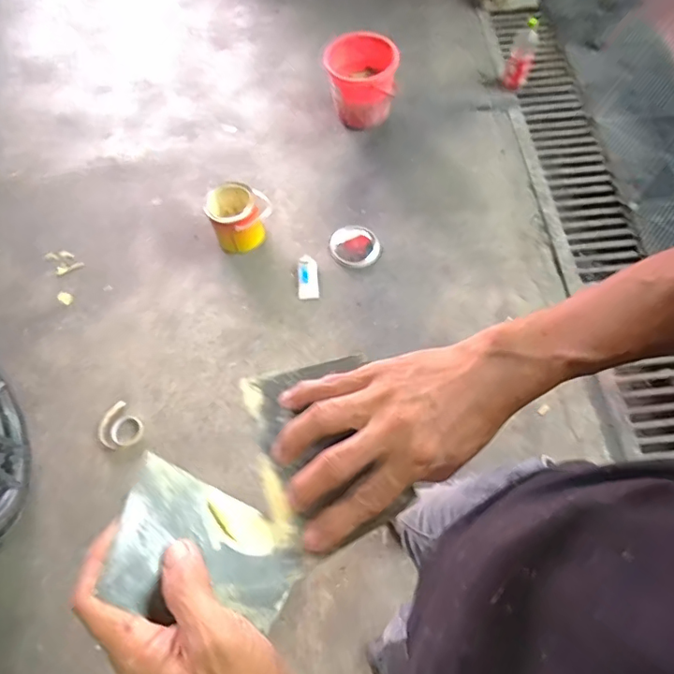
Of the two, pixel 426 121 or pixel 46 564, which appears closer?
pixel 46 564

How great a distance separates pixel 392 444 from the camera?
32.6 centimetres

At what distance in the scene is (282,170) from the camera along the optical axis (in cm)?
183.1

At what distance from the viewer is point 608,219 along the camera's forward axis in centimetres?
173.4

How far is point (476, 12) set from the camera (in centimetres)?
213.5

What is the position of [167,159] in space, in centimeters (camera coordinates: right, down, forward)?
(-59.9, -62.5, 185.9)

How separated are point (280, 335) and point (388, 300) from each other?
34.4 centimetres

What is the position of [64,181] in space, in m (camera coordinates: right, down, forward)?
(-0.934, -0.534, 1.806)

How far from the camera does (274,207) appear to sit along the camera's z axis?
169.7cm

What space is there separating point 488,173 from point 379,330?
0.74 meters

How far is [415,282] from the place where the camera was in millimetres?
1613

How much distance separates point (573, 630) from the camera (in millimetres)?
266

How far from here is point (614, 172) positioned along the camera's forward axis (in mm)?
1789

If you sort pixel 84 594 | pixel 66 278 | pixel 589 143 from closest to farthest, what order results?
pixel 84 594, pixel 66 278, pixel 589 143

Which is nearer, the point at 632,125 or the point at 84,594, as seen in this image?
the point at 84,594

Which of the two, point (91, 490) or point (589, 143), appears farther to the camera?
point (589, 143)

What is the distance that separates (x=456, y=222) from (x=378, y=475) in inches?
59.14

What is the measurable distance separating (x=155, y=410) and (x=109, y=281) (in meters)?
0.49

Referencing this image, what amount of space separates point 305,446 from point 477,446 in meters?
0.11

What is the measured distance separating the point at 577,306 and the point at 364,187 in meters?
1.53

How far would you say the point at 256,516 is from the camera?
13.76 inches

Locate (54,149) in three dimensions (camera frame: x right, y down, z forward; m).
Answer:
(-1.020, -0.679, 1.908)

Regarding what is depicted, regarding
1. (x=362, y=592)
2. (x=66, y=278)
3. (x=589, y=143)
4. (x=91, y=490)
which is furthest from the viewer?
(x=589, y=143)
